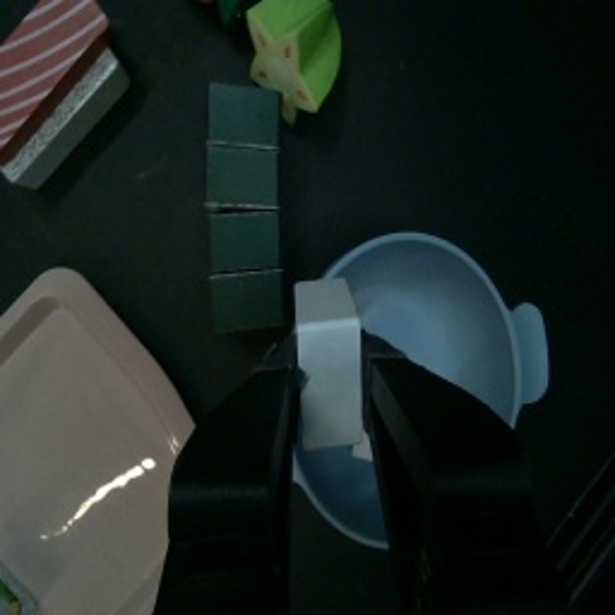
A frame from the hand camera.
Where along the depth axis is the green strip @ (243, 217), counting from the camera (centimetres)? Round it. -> Roughly 22 cm from the viewpoint.
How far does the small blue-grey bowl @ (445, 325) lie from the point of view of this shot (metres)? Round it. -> Estimated at 0.26 m.
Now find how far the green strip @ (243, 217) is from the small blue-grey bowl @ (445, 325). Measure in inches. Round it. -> The distance is about 6 in.
